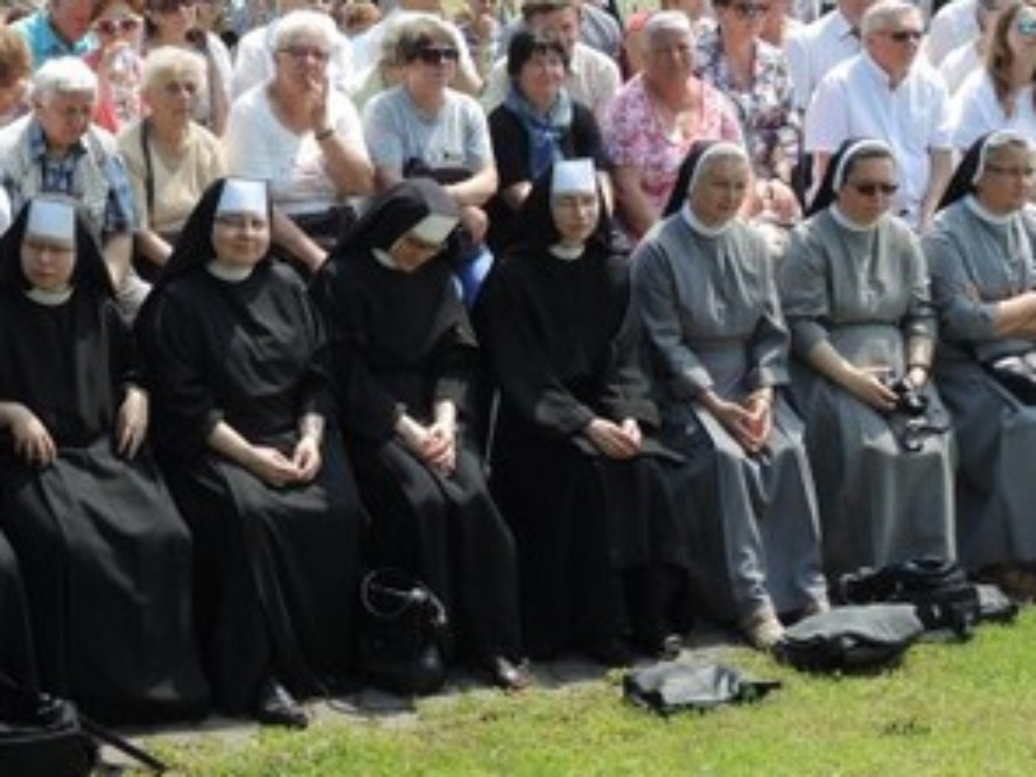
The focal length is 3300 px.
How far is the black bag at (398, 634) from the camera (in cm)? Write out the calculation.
Edge pixels: (402, 577), (402, 697)
True size: about 34.4 cm
Size in the image = 697 - 577 = 120 px
Depth = focal length * true size / size in the image = 3300 * 34.4 / 120 = 946.0 cm
